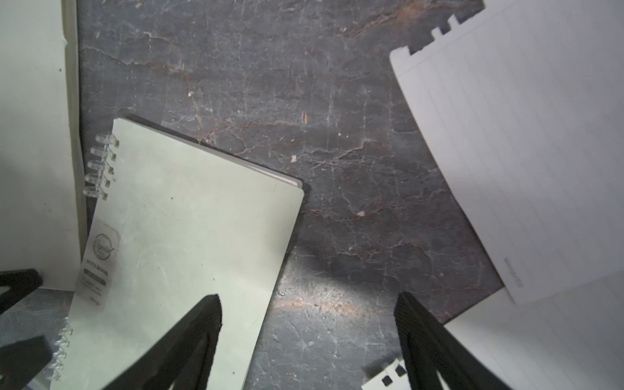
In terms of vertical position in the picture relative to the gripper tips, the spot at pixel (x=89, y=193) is further up.
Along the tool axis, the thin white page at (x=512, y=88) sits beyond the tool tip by 6.3 cm.
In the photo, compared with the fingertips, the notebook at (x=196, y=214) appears higher.
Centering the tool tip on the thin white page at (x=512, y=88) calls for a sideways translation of 10.7 cm to the right.
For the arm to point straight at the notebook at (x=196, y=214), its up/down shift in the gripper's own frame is 0.4 cm up.
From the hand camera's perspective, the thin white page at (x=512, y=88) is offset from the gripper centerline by 8.1 cm up.
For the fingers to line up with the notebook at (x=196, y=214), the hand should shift 7.9 cm to the left.
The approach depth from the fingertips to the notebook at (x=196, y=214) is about 6.7 cm.
